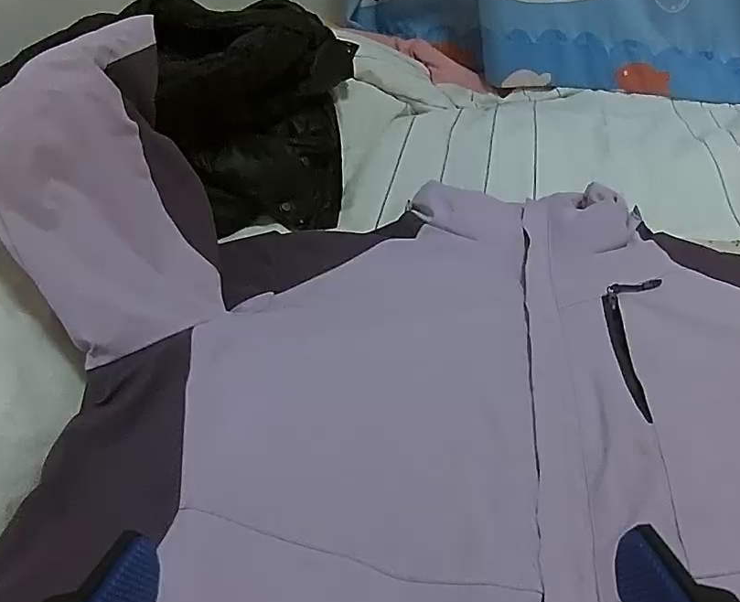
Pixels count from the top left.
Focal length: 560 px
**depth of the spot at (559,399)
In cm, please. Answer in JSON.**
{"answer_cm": 31.1}

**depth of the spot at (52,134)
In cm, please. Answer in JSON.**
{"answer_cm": 33.7}

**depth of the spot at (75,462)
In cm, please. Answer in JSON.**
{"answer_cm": 27.9}

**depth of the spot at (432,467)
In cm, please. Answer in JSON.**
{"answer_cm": 27.6}

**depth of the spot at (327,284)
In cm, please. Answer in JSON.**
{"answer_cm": 45.0}

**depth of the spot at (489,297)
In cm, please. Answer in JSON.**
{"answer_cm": 41.1}

